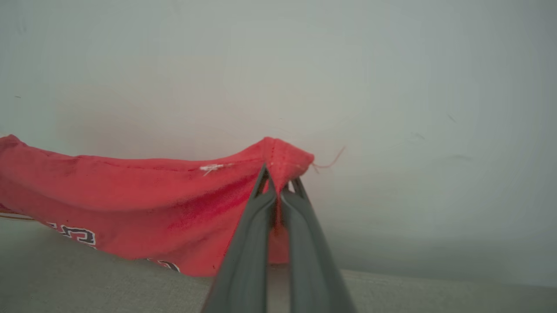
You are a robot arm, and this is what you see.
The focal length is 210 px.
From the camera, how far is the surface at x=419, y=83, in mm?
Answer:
210
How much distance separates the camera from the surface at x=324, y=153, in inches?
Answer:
10.6
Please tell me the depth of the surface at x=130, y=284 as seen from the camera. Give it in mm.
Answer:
218
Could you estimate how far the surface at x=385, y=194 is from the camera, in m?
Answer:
0.285
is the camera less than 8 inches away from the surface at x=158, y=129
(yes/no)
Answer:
No.
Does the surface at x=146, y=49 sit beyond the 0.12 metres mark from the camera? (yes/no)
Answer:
Yes.
